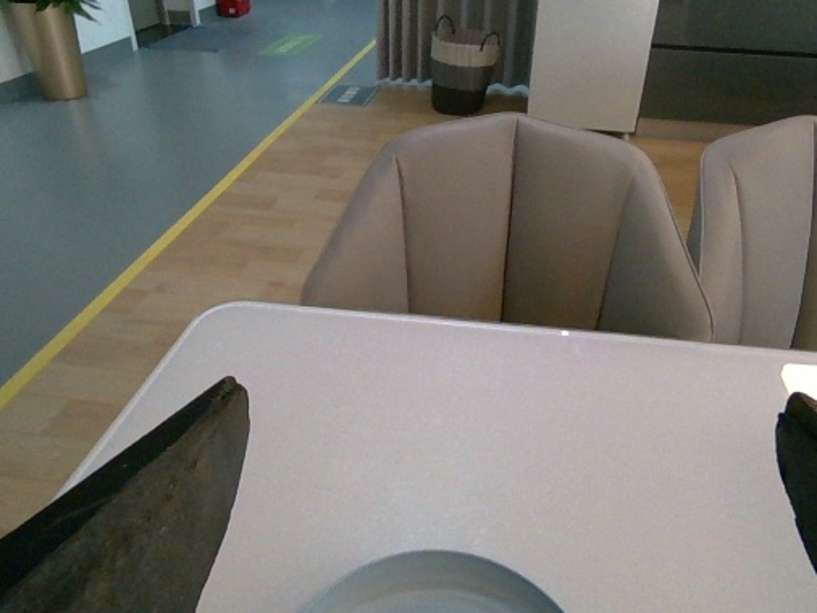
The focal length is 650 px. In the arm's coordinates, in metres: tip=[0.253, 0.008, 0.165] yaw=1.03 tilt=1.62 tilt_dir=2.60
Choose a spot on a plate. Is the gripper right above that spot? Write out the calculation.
Plate: at (428, 607)
Going straight down, the gripper lands: below the image
Gap right in the image ≈ -0.013 m
Gap up in the image ≈ 0.198 m
Image right, in the arm's axes = (cos(yaw), sin(yaw)) = (cos(1.03), sin(1.03)) = (0.515, 0.857)
Image up, in the arm's axes = (-sin(yaw), cos(yaw)) = (-0.857, 0.515)
Move = gap right × image right + gap up × image up = -0.013 × (0.515, 0.857) + 0.198 × (-0.857, 0.515) = (-0.176, 0.091) m
Target = tip + move = (0.253, 0.008) + (-0.176, 0.091) = (0.077, 0.099) m
Length of the move = √((-0.176)² + 0.091²) = 0.198 m
Lined up (within 0.02 m)? 0.198 ≥ 0.02, so no
